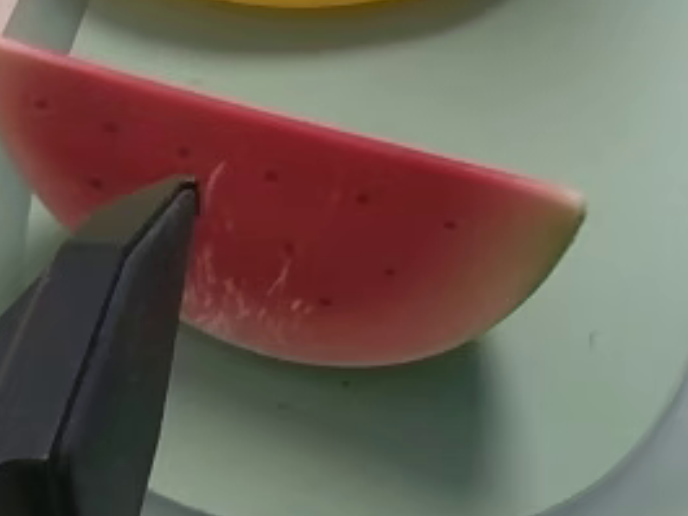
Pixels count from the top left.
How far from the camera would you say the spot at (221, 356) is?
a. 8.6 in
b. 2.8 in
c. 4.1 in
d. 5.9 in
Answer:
a. 8.6 in
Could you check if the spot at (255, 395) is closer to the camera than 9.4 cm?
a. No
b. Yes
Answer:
a. No
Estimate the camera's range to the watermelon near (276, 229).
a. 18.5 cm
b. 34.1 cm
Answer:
a. 18.5 cm
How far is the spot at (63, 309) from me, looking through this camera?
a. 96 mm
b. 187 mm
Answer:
a. 96 mm
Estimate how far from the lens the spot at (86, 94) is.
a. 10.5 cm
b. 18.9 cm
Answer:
b. 18.9 cm
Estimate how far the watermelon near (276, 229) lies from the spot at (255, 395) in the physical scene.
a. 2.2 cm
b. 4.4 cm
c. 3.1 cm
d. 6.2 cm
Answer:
b. 4.4 cm
